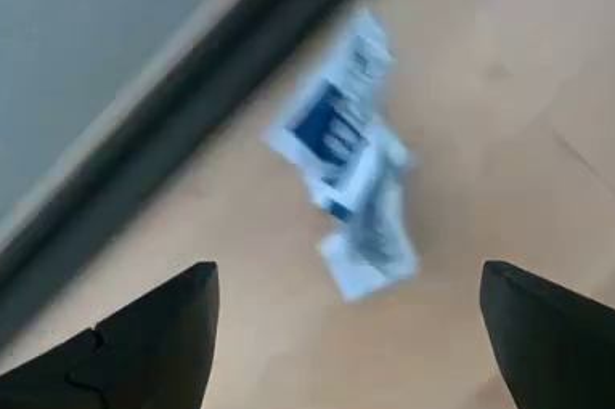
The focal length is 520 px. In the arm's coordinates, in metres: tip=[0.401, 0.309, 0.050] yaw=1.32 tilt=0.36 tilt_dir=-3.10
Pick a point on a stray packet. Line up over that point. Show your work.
Stray packet: at (352, 159)
Going straight down, the gripper lands at: (350, 254)
Gap right in the image ≈ 0.001 m
Gap up in the image ≈ 0.027 m
Image right, in the arm's axes = (cos(yaw), sin(yaw)) = (cos(1.32), sin(1.32)) = (0.248, 0.969)
Image up, in the arm's axes = (-sin(yaw), cos(yaw)) = (-0.969, 0.248)
Move = gap right * image right + gap up * image up = 0.001 * (0.248, 0.969) + 0.027 * (-0.969, 0.248) = (-0.026, 0.008) m
New position = tip + move = (0.401, 0.309) + (-0.026, 0.008) = (0.375, 0.317) m
Length of the move = sqrt((-0.026)^2 + 0.008^2) = 0.027 m
Lined up already (within 0.02 m)? 0.027 >= 0.02, so no
